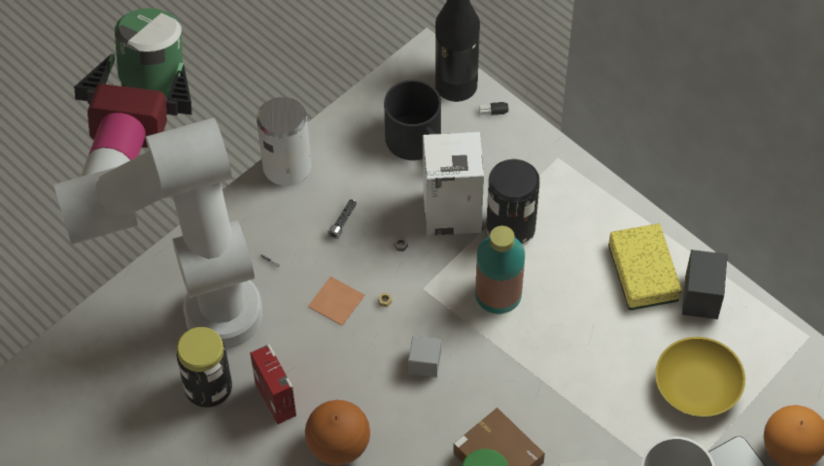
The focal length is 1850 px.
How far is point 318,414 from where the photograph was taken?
2247mm

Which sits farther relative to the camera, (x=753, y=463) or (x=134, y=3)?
(x=134, y=3)

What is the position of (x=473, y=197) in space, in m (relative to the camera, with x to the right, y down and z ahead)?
(0.080, -0.046, 2.388)

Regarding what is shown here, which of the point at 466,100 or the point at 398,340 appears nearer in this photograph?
the point at 398,340

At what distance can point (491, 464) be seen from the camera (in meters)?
2.13

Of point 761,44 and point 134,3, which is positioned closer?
point 761,44

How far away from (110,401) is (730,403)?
2.555 ft

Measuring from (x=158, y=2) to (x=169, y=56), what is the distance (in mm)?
1173

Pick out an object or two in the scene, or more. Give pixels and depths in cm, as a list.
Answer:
- can [284,141]: 241.1 cm
- sponge [644,266]: 239.7 cm

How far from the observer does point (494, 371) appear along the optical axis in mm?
2352

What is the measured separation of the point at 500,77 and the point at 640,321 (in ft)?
3.69

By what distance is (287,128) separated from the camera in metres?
2.41

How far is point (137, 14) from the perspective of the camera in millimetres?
2408

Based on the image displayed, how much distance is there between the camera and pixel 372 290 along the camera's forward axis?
2.42 meters

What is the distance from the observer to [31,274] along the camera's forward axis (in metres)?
3.21

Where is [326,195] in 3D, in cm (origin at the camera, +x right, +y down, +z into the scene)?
(-11.5, -5.1, 249.7)

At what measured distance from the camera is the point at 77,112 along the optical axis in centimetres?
339.4

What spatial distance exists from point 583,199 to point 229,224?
20.28 inches
